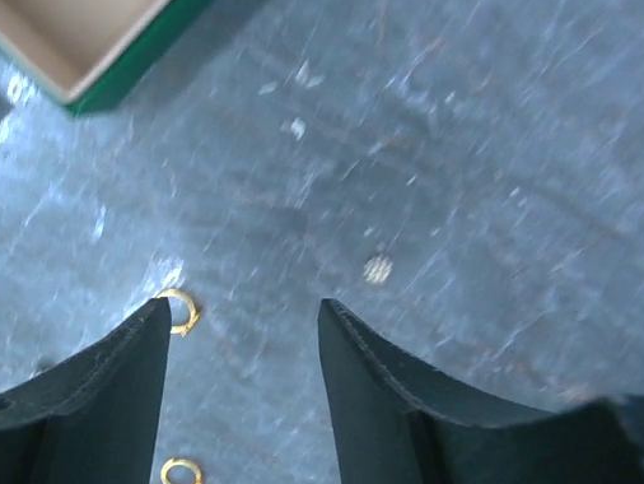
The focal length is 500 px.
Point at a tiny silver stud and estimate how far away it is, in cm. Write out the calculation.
Pixel: (377, 269)
Edges: (369, 282), (385, 256)
Size in pixels = √((385 − 369)² + (282 − 256)²) = 31 px
True size ≈ 1.6 cm
Depth = focal length × true size ÷ size in pixels = 500 × 1.6 ÷ 31 = 25.8 cm
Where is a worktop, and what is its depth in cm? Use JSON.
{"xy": [456, 125], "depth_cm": 24.2}
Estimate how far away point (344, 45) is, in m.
0.23
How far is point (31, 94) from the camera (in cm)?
22.7
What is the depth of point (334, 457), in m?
0.29
